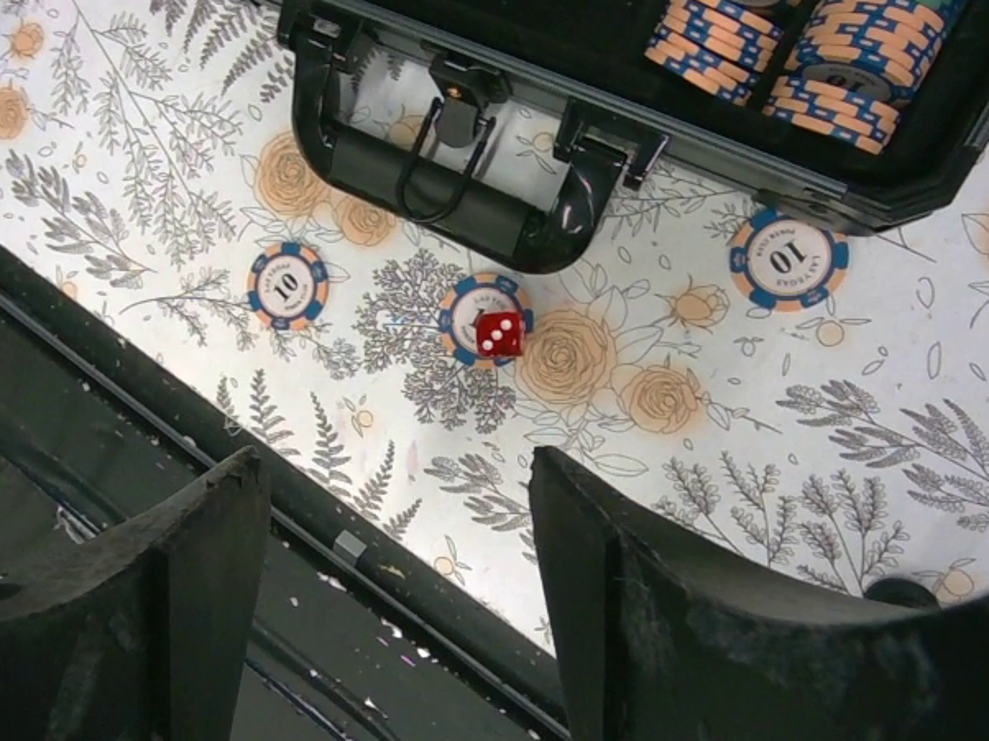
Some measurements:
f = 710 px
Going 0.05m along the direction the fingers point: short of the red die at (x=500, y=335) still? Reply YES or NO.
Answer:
YES
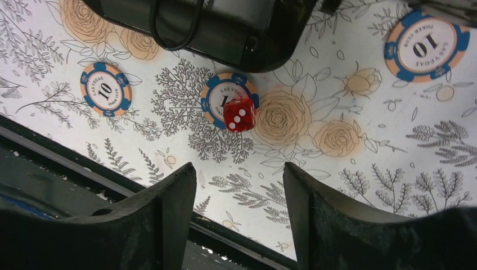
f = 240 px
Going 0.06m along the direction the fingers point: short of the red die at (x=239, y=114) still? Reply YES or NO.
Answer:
NO
